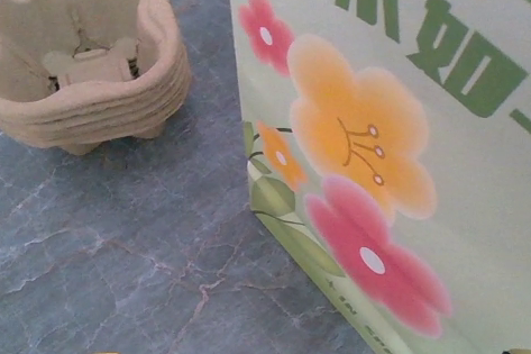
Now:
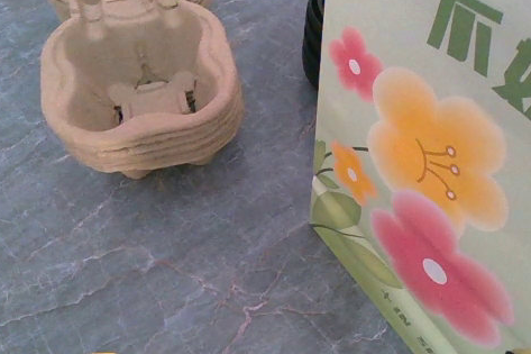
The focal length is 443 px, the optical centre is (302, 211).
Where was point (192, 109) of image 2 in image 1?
[134, 77]
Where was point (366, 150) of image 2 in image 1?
moved
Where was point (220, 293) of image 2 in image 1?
[175, 272]
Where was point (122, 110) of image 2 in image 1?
[59, 81]
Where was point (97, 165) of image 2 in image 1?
[30, 140]
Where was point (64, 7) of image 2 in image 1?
out of view
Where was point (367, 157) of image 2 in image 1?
moved
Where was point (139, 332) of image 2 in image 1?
[89, 317]
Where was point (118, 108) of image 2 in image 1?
[54, 78]
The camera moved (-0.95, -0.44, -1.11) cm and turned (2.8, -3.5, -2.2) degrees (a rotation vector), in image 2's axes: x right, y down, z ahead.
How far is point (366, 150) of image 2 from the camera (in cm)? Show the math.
Same point in image 1: it moved, so can't triangulate
Depth by eye ≈ 17.2 cm
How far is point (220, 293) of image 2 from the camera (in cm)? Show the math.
Same point in image 1: (175, 272)
Lens distortion: small
With the camera's turn undone = (175, 272) rotated by (-2.8, 3.5, 2.2) degrees = (200, 289)
Disparity in x = 200 - 220 = -20 px
Pixels from centre = 200 - 302 = -102 px
Depth = (focal length · move right - pixels from centre · move ahead) / disparity = (443 · (-0.95) - (-102) · (-1.11)) / (-20) = (-420.85 - 113.22) / (-20) = -534.07 / (-20) = 26.7 cm
